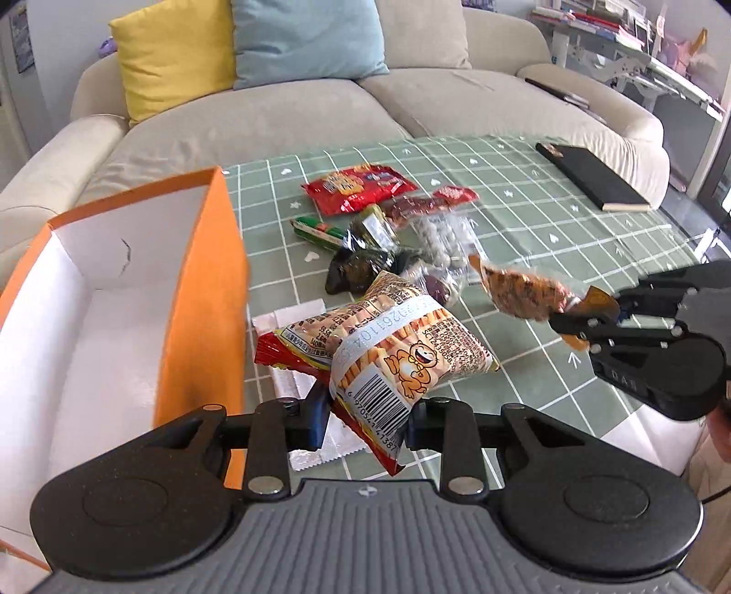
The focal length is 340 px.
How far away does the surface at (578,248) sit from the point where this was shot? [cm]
35.9 centimeters.
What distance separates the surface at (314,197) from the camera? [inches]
Around 15.0 inches.
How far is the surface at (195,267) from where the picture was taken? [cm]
It's roughly 18.0 centimeters from the lens.
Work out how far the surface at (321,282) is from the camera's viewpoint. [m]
That's 0.321 meters.
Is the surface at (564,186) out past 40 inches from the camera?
no
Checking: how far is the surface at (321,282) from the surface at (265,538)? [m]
Looks like 0.284 meters.
